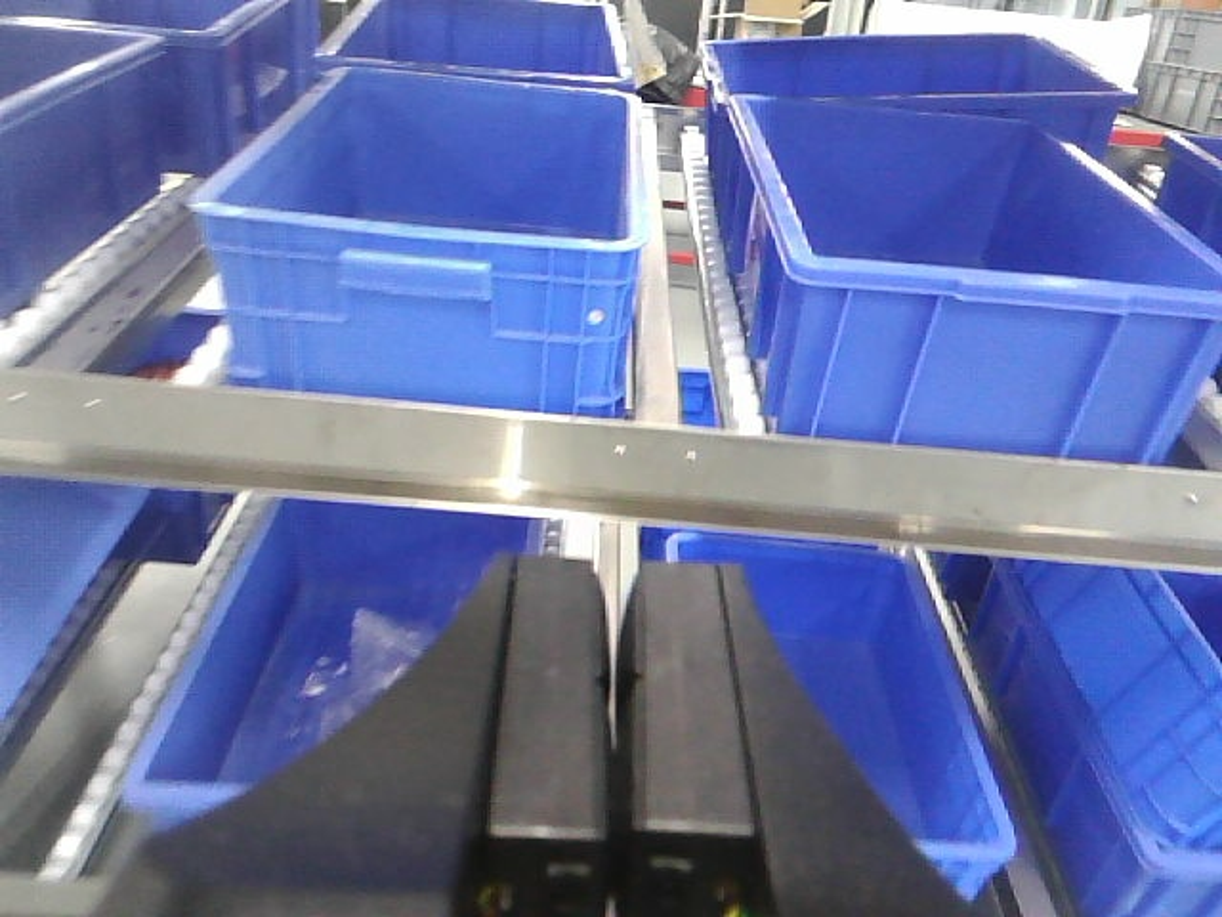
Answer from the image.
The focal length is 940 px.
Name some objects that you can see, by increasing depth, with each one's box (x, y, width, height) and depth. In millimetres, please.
- blue plastic bin: [731, 97, 491, 365], 652 mm
- blue plastic bin: [195, 69, 452, 346], 688 mm
- blue plastic bin: [0, 21, 162, 298], 821 mm
- blue plastic bin: [0, 478, 149, 269], 923 mm
- blue plastic bin: [0, 0, 319, 174], 950 mm
- blue plastic bin: [972, 562, 250, 355], 1002 mm
- blue plastic bin: [1157, 134, 65, 116], 1008 mm
- blue plastic bin: [124, 501, 416, 326], 1212 mm
- blue plastic bin: [664, 533, 352, 365], 1236 mm
- blue plastic bin: [705, 34, 431, 239], 1246 mm

